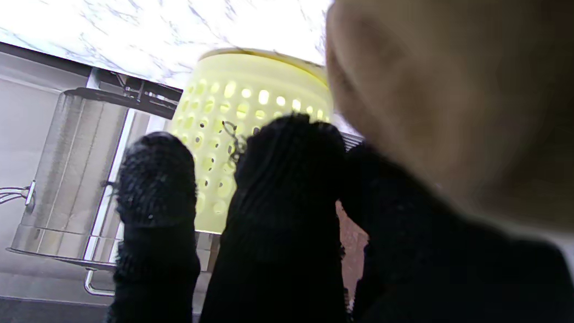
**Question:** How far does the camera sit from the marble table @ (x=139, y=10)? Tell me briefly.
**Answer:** The depth of the marble table @ (x=139, y=10) is 9.9 in.

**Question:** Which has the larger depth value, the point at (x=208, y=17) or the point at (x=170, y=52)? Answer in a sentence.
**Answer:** Of the two, the point at (x=208, y=17) and the point at (x=170, y=52), the farther is the point at (x=170, y=52).

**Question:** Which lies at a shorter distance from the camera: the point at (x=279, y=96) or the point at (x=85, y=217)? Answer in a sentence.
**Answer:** Comparing the point at (x=279, y=96) and the point at (x=85, y=217), the smaller distance from the camera belongs to the point at (x=279, y=96).

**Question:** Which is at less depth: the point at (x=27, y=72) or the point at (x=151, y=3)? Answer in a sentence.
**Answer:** In the depth comparison of the point at (x=27, y=72) and the point at (x=151, y=3), the closer one is the point at (x=151, y=3).

